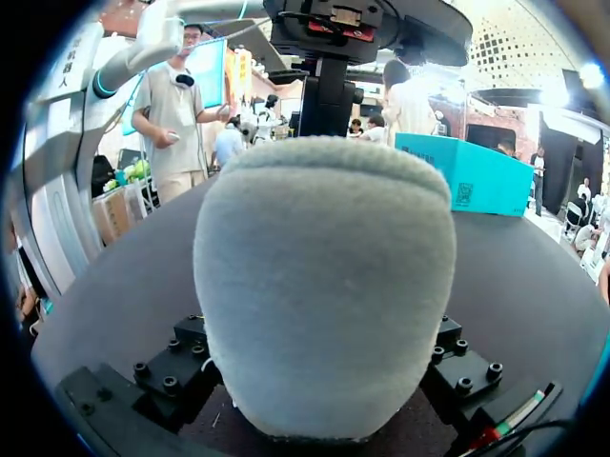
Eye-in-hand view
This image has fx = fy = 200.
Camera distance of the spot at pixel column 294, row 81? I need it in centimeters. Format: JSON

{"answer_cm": 525.4}

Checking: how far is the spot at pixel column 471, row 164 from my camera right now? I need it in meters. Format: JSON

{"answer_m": 0.279}

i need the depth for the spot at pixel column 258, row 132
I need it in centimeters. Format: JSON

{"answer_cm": 283.4}

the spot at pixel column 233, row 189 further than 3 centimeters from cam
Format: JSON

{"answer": true}

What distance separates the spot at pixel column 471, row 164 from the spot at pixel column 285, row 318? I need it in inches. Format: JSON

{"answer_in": 16.0}

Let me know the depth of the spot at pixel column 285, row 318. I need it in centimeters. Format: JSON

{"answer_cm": 4.0}

